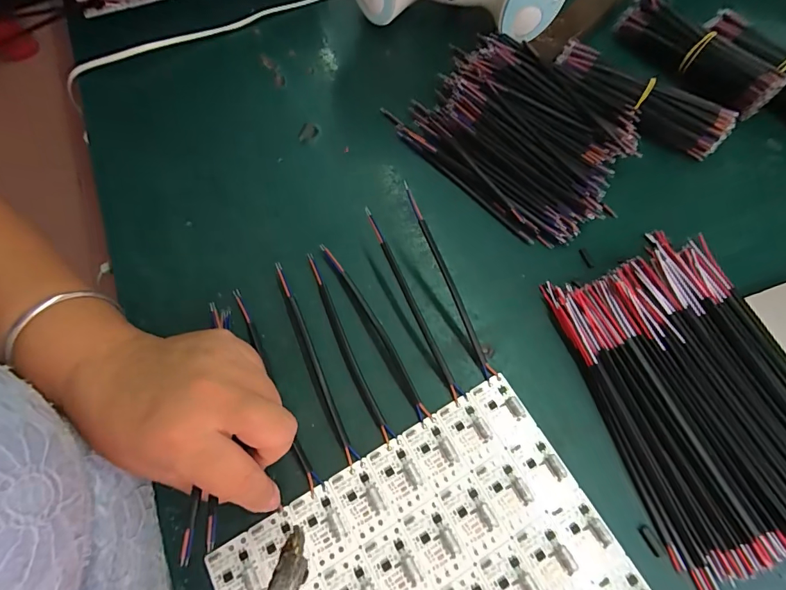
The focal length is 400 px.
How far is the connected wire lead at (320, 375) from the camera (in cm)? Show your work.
Opposite edges: (276, 271), (353, 462)
Real size ≈ 13.5 cm
Size in pixels = √((353 − 276)² + (462 − 271)²) = 206 px
Depth = focal length × real size / size in pixels = 400 × 13.5 / 206 = 26.2 cm
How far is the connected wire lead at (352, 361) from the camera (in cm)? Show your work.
Opposite edges: (307, 256), (391, 439)
Real size ≈ 13.5 cm
Size in pixels = √((391 − 307)² + (439 − 256)²) = 201 px
Depth = focal length × real size / size in pixels = 400 × 13.5 / 201 = 26.9 cm
